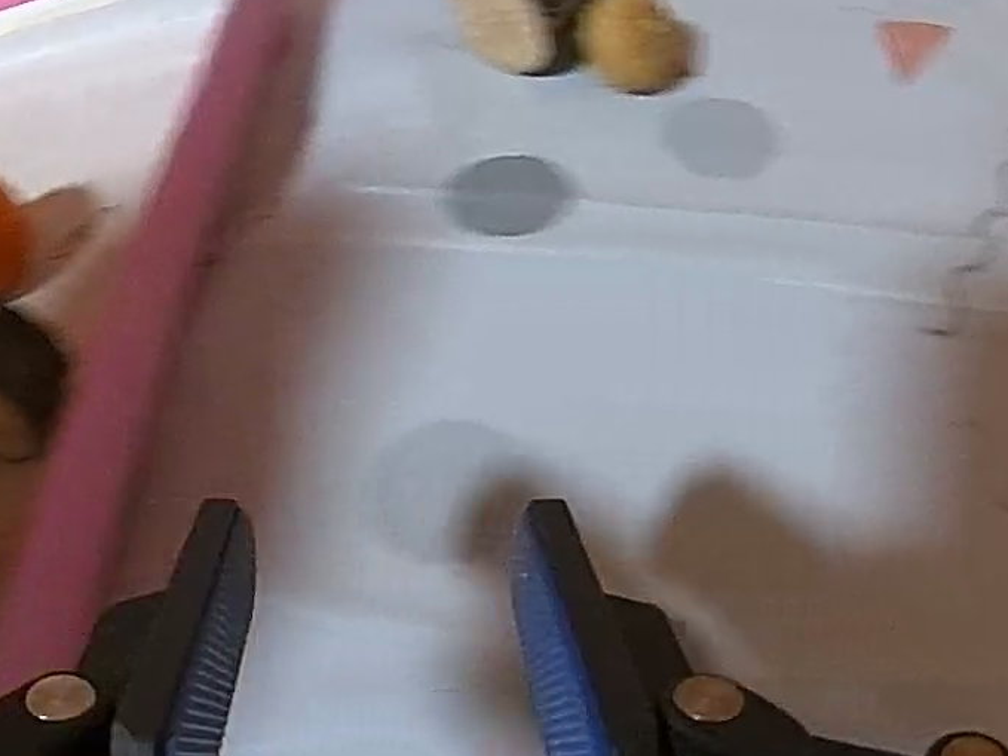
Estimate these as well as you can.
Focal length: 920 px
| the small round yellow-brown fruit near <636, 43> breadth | 3.1 cm |
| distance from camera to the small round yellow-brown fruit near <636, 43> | 22.7 cm |
